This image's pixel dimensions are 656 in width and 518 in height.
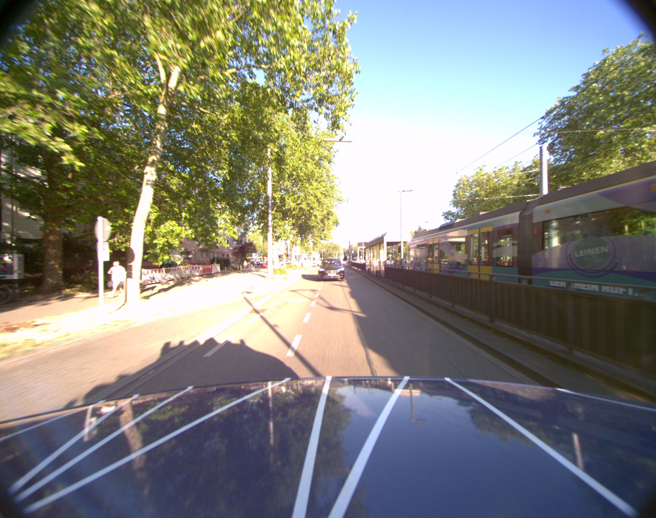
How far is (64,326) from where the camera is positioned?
579cm

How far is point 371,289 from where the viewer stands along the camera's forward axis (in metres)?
11.9

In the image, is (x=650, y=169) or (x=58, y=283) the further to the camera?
(x=58, y=283)

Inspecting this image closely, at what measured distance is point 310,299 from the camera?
9.70 meters

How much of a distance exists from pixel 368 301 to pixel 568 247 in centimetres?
568

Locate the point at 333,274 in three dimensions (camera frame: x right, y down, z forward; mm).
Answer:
(323, 920, 16166)

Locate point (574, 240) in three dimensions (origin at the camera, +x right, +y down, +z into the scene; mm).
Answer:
(5645, -477, 5300)

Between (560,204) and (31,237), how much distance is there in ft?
83.8

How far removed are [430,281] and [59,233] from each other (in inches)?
666

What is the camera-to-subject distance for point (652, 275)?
403 cm

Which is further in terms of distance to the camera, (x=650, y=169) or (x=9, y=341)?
(x=9, y=341)

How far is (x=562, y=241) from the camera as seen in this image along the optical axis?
5.57 metres

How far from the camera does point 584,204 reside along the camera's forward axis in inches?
203

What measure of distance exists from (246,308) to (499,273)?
28.5ft

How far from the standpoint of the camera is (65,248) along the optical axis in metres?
12.0

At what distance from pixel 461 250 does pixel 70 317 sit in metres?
14.0

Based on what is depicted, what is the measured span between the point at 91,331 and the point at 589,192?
11483 mm

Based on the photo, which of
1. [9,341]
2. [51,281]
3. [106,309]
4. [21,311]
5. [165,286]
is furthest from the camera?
[165,286]

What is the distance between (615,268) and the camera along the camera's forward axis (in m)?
4.54

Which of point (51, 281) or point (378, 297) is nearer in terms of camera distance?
point (378, 297)

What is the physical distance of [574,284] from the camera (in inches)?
209

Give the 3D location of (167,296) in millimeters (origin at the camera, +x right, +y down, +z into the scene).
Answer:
(-7269, 1548, 10321)

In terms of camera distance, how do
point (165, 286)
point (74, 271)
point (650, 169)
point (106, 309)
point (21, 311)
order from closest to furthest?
point (650, 169)
point (106, 309)
point (21, 311)
point (74, 271)
point (165, 286)
